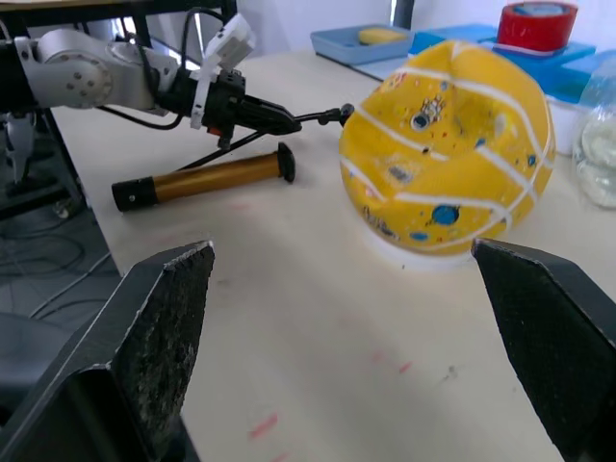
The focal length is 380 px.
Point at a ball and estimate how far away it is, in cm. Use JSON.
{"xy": [448, 144], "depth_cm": 30.8}
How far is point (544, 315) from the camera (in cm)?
7.3
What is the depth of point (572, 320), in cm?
6.6
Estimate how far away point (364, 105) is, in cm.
34.6
